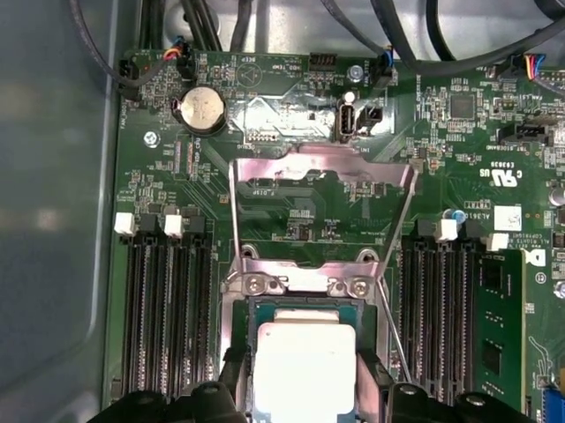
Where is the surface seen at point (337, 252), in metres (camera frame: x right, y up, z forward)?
(0.026, -0.017, 0.162)

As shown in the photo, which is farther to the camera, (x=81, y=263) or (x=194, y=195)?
(x=194, y=195)

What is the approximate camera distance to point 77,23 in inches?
4.97

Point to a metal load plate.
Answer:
(322, 164)

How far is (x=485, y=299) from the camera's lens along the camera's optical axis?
0.150m

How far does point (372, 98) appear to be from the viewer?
0.545 feet

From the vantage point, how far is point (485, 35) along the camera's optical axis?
182mm

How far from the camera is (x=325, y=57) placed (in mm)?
162

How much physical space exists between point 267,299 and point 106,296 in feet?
0.238

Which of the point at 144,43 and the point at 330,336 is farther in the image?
the point at 144,43

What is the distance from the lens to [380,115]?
0.157 metres

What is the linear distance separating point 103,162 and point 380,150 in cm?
12.7

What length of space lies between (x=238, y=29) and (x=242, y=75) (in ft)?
0.112

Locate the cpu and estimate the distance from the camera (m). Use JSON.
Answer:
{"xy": [305, 361], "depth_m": 0.146}

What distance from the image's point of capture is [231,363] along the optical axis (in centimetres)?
13.2

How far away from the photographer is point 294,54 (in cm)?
16.7

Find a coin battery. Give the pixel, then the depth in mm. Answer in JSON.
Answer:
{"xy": [201, 109], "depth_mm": 159}

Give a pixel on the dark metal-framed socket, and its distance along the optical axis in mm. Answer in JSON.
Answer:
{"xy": [301, 281], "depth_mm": 156}

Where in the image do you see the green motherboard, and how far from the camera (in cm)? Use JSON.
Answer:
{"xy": [459, 150], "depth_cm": 16.5}

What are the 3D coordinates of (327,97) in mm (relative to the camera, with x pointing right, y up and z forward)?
(22, 56, 166)

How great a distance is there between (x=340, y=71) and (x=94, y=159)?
118 mm
